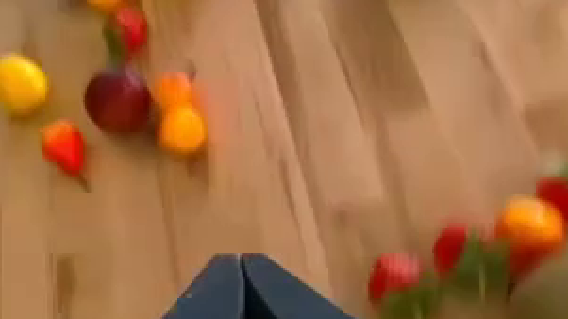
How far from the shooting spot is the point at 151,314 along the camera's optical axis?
362 mm

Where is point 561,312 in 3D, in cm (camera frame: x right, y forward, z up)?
(11.8, 28.4, -6.7)

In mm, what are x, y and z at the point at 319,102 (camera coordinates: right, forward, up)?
(21, 407, 37)

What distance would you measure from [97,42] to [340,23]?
192 mm

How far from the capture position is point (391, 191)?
1.211ft

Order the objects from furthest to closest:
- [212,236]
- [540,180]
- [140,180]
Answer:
[140,180] → [212,236] → [540,180]

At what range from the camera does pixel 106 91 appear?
399 mm

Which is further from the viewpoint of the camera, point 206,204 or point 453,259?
point 206,204

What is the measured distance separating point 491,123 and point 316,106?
4.09 inches

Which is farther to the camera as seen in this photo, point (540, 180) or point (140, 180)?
point (140, 180)

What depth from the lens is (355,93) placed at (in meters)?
0.405

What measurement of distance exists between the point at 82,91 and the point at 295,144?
0.177m

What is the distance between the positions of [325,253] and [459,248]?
7.5 centimetres

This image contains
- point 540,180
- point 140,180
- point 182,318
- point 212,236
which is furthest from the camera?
point 140,180

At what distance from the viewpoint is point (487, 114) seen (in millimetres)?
380

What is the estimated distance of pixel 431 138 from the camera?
1.246ft

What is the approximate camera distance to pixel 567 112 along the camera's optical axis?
0.371 m

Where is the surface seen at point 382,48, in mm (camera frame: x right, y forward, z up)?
(62, 417, 73)

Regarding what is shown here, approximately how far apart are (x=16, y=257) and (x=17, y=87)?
12.7 centimetres

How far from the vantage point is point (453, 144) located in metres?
0.375

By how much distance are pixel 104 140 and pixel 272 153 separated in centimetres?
12.6

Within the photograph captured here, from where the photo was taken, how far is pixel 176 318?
0.249 feet

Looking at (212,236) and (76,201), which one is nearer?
(212,236)
